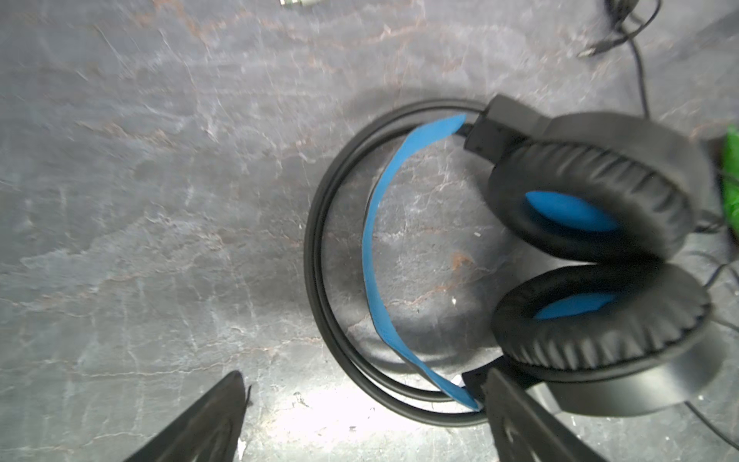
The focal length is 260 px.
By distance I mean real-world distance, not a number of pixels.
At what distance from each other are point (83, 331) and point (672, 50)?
565 millimetres

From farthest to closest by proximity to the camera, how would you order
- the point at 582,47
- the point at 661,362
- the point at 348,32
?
the point at 582,47
the point at 348,32
the point at 661,362

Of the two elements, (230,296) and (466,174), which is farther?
(466,174)

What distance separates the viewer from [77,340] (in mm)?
140

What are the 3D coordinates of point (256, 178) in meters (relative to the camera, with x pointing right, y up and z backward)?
(-0.072, 0.035, -0.169)

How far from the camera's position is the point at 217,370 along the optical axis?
0.507 ft

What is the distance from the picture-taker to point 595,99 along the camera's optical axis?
0.249 metres

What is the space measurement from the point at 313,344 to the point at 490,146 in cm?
17.0

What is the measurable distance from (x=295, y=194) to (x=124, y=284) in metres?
0.108

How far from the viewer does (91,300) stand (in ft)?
0.469

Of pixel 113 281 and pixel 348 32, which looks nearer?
pixel 113 281

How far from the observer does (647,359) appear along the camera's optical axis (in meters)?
0.111

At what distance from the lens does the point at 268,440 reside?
0.518 feet

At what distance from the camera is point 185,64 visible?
0.541ft

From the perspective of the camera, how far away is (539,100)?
0.762 feet

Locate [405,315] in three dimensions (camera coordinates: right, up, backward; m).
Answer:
(0.027, -0.054, -0.185)

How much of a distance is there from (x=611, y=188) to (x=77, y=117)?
29.1 cm

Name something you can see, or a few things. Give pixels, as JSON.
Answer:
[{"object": "blue-lined headband", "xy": [367, 256]}]
